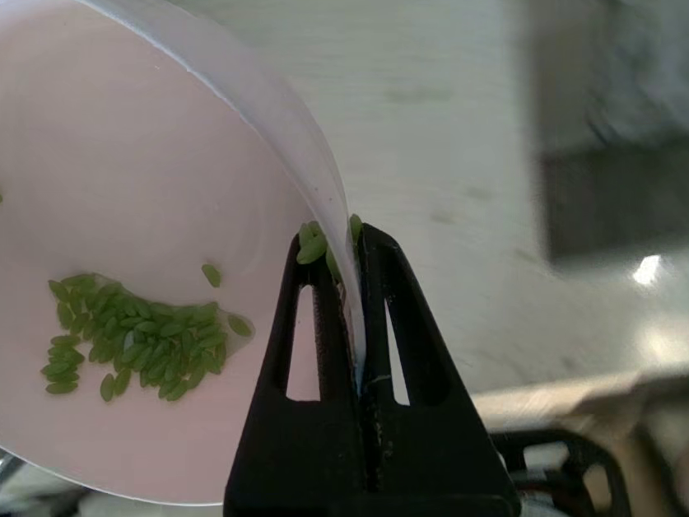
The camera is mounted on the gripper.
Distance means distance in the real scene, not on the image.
Prompt: how far between the point at column 46, row 232 and the point at column 476, row 152
Response: 0.290m

Prompt: how far between the point at column 377, row 57 and the point at column 558, row 342
Response: 0.249m

Prompt: how far between the point at column 432, row 21 and the point at column 107, row 350
Response: 0.287m

Prompt: Which is closer: the point at column 46, row 232, the point at column 558, row 342?
Response: the point at column 46, row 232

Prompt: Looking at this photo, what's the depth of the point at column 432, row 21?
Response: 0.347m

